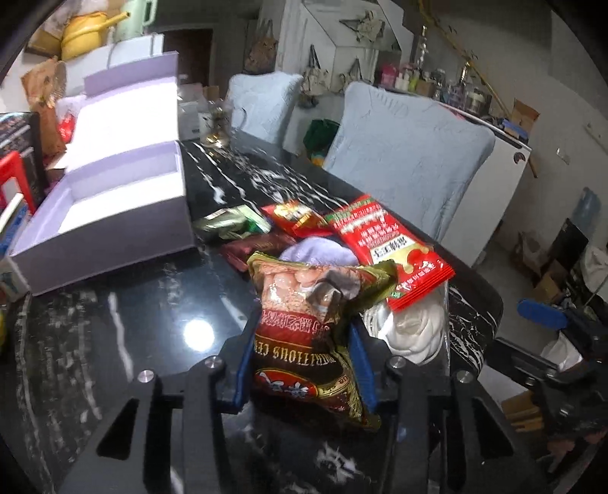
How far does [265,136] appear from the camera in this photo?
2.258ft

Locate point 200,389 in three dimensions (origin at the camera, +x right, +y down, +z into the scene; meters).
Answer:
(-0.033, 0.042, 0.061)

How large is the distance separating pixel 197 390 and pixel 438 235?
55.9cm

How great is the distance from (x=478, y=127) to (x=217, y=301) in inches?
24.29

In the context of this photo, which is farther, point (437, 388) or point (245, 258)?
point (245, 258)

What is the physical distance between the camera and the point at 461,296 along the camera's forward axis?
8.19 inches

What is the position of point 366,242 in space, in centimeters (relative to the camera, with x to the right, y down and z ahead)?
(5.0, -1.2, 18.0)

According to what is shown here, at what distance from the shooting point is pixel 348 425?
0.114 m

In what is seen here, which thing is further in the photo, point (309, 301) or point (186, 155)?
point (186, 155)

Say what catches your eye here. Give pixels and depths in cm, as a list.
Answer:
- green packet [231, 224]: 21.8 cm
- black marble table [113, 342]: 12.5 cm
- long red packet [388, 247]: 17.1 cm
- open lilac box [113, 213]: 14.8 cm
- purple packet [315, 249]: 17.2 cm
- smaller red packet [296, 219]: 21.5 cm

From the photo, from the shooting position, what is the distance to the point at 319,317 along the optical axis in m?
0.087

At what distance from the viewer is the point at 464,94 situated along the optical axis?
103.8 cm

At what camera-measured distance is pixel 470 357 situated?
153 mm

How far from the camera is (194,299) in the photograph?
6.71 inches

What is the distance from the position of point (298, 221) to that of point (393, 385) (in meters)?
0.167

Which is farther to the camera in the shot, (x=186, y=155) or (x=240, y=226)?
(x=186, y=155)

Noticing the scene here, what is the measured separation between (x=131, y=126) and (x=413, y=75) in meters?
1.787

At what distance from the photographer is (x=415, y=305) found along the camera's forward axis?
0.151 meters
